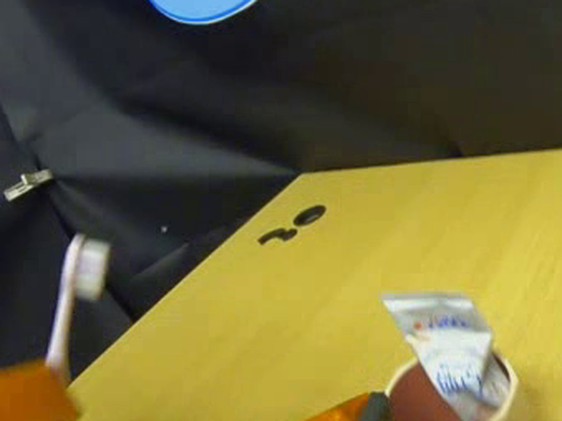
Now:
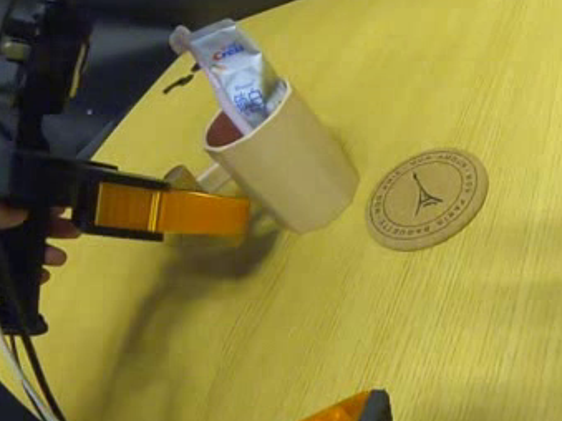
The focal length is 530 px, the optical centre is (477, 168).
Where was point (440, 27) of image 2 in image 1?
out of view
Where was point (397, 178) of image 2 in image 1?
out of view
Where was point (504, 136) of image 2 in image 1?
out of view
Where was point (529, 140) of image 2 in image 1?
out of view
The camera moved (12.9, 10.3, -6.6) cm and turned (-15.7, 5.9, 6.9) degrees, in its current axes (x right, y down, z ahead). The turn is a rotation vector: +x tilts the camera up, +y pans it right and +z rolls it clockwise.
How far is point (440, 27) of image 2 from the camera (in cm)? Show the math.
Same point in image 1: out of view, so can't triangulate
Depth by eye ≈ 52.1 cm
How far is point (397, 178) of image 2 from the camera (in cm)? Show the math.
Same point in image 1: out of view, so can't triangulate
Depth by eye ≈ 37.1 cm
